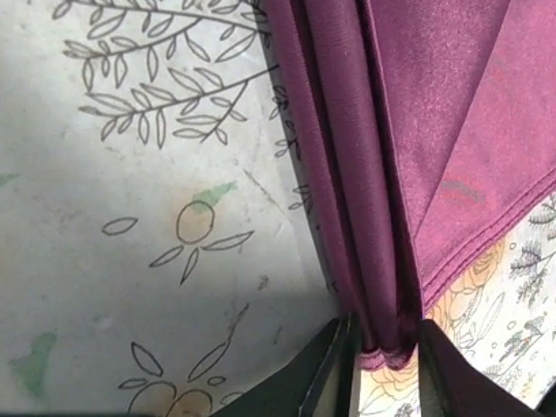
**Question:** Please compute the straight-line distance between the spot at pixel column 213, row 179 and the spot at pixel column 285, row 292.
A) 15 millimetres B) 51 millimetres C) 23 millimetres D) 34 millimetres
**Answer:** D)

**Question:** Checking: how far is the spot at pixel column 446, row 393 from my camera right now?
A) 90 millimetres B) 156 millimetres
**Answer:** A)

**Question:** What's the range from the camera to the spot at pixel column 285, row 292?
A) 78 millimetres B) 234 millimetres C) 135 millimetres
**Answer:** C)

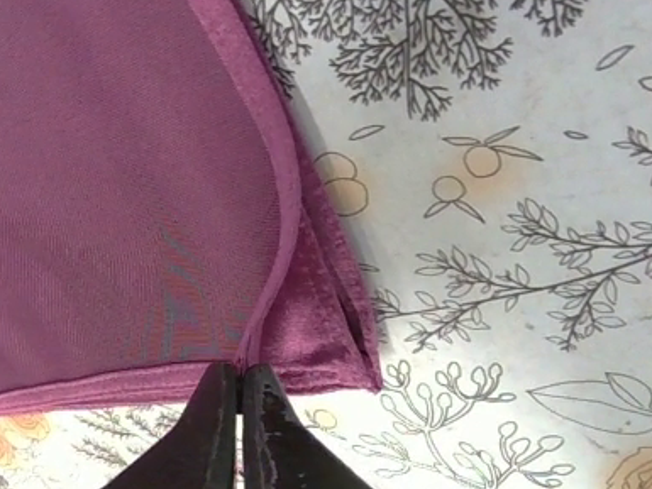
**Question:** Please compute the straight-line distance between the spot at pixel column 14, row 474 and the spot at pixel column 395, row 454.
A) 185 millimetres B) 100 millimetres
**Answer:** A)

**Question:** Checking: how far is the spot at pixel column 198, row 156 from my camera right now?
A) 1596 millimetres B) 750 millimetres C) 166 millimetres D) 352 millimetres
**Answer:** C)

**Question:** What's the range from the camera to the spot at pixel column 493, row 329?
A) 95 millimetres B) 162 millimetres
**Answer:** B)

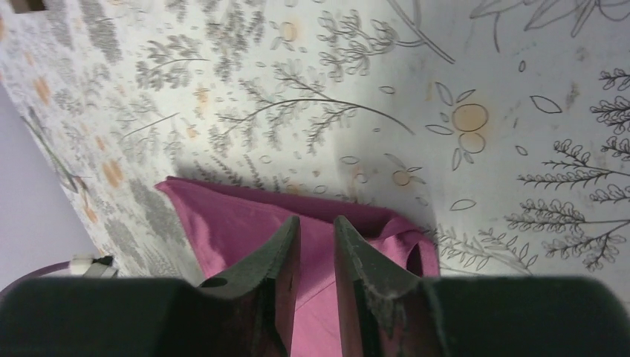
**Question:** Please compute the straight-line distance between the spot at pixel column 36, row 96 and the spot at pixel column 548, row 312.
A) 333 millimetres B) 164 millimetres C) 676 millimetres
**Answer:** C)

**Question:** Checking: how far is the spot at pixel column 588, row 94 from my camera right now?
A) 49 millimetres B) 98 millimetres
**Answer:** B)

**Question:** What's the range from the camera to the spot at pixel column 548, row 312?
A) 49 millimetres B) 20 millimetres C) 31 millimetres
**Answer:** C)

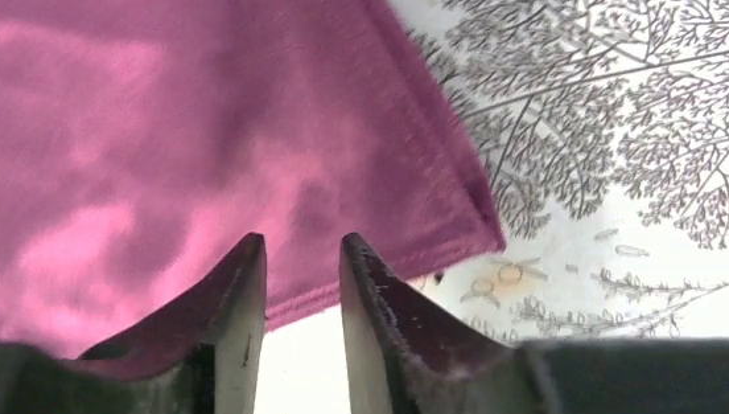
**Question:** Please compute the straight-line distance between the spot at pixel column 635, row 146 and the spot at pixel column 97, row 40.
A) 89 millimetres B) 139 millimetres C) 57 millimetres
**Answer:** B)

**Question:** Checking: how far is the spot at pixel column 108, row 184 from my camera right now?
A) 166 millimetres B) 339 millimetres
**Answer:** A)

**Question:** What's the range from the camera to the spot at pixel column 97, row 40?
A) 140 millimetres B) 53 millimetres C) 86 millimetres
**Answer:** A)

